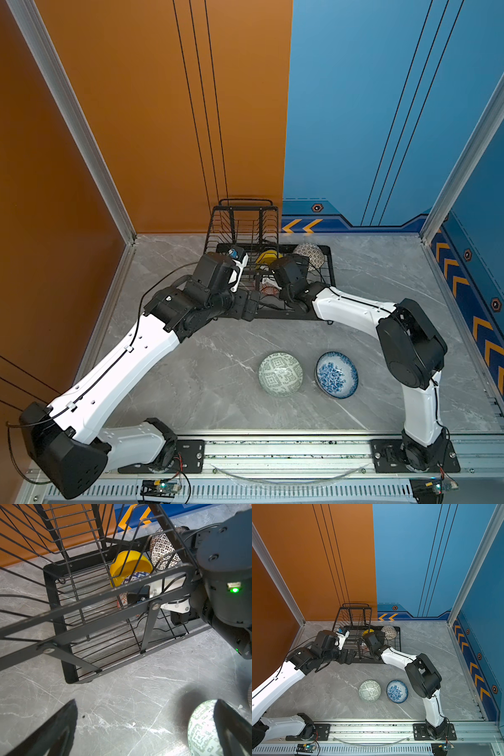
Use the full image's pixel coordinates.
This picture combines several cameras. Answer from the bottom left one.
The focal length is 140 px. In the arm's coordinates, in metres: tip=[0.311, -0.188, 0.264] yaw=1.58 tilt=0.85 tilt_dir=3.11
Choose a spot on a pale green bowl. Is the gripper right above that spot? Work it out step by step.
Pale green bowl: at (201, 729)
Spot straight below the gripper: (139, 694)
Offset right in the image ~ 0.134 m
Offset up in the image ~ -0.065 m
Image right, in the arm's axes = (cos(yaw), sin(yaw)) = (cos(1.58), sin(1.58)) = (-0.009, 1.000)
Image up, in the arm's axes = (-sin(yaw), cos(yaw)) = (-1.000, -0.009)
Move = offset right * image right + offset up * image up = 0.134 * (-0.009, 1.000) + (-0.065) * (-1.000, -0.009) = (0.064, 0.135) m
Target = tip + move = (0.311, -0.188) + (0.064, 0.135) = (0.375, -0.053) m
Length of the move = sqrt(0.064**2 + 0.135**2) = 0.149 m
Lined up (within 0.02 m)? 0.149 >= 0.02, so no
